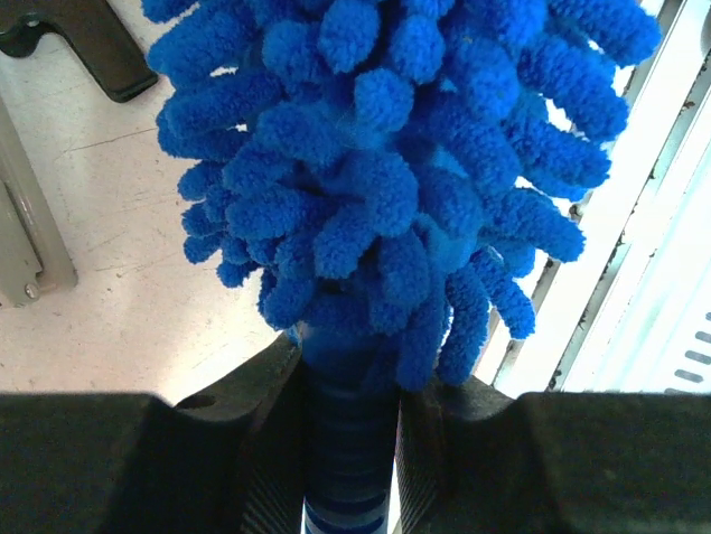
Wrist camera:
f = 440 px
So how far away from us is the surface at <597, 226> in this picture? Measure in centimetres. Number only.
20.5
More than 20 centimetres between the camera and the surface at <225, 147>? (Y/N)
N.
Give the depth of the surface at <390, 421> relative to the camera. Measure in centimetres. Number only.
10.6
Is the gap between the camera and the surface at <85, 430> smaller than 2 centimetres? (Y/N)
N.
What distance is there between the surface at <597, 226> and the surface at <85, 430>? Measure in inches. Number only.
8.7
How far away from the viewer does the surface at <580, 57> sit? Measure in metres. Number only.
0.070
